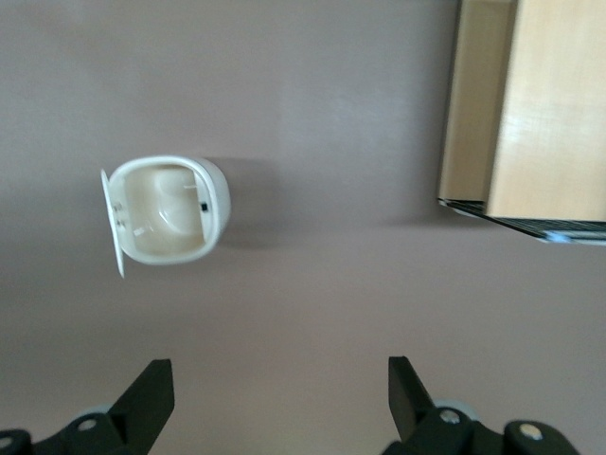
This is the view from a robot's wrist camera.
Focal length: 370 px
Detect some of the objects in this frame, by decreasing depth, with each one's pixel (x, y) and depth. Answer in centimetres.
- white plastic container: [163, 209], 50.0 cm
- light wooden drawer box: [525, 131], 41.6 cm

